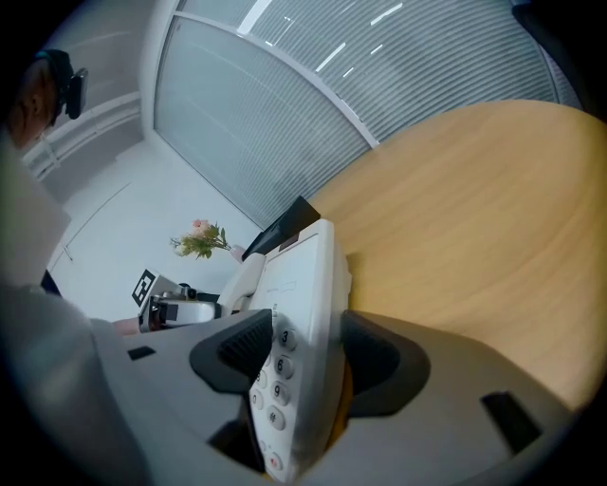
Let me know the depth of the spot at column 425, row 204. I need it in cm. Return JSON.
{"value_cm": 15.9}
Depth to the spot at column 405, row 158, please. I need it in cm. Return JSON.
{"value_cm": 27.5}
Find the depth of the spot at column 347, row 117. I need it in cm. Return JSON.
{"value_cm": 49.5}
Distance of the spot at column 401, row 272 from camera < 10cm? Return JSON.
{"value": false}
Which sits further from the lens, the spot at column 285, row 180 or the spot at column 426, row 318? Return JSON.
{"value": "spot at column 285, row 180"}
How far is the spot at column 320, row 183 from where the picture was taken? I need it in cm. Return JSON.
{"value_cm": 80.6}
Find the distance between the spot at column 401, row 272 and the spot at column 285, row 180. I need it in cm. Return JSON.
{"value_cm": 87.3}
